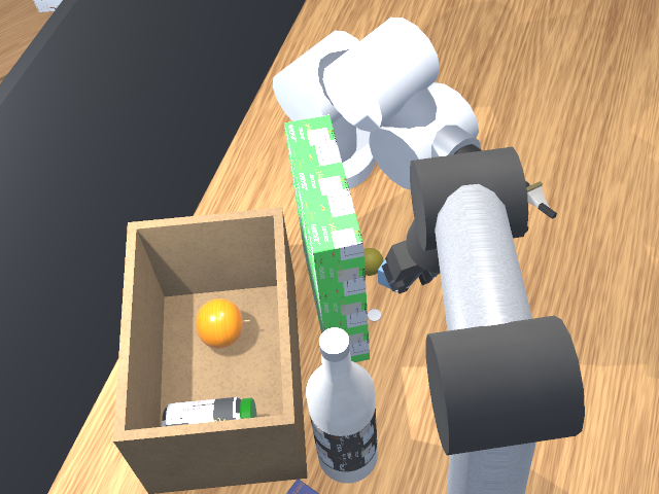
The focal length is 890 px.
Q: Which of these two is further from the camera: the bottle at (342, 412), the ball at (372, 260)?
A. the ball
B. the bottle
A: A. the ball
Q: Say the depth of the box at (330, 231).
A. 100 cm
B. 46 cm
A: A. 100 cm
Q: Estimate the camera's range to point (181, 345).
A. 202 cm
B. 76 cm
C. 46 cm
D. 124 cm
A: D. 124 cm
